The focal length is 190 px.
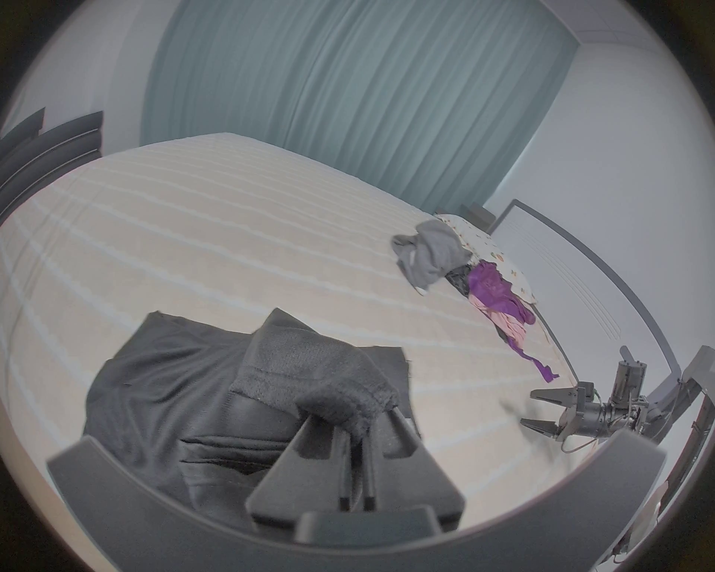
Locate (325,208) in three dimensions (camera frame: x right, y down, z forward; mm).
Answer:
(-90, -221, 523)

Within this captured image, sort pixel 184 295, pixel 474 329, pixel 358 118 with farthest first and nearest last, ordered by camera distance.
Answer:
pixel 358 118 > pixel 474 329 > pixel 184 295

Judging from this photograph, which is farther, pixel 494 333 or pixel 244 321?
pixel 494 333

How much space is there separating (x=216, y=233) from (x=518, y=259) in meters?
1.419

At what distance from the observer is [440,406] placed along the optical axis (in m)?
0.230

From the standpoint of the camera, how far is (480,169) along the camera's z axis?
4.073 ft

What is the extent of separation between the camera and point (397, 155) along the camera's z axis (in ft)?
4.037

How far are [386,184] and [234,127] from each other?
1.271 meters

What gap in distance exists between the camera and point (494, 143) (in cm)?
108.2

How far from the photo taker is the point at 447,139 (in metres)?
1.117

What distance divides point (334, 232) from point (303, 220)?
0.076m

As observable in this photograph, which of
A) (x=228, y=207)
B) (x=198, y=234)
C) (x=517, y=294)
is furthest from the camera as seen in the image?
(x=517, y=294)

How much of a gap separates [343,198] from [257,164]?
0.347m

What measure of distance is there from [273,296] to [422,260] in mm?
308

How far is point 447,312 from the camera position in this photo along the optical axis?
409mm

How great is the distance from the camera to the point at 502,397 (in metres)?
0.288

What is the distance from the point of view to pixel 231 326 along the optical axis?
0.191 m

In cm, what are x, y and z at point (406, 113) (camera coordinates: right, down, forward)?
(34.2, -118.9, 102.4)

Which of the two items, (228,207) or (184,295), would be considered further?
(228,207)

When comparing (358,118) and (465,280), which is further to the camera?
(358,118)

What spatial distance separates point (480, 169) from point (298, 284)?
171.8cm

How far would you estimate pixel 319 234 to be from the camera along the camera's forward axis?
16.11 inches

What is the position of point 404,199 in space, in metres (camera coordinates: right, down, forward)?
(0.385, -0.697, 1.448)
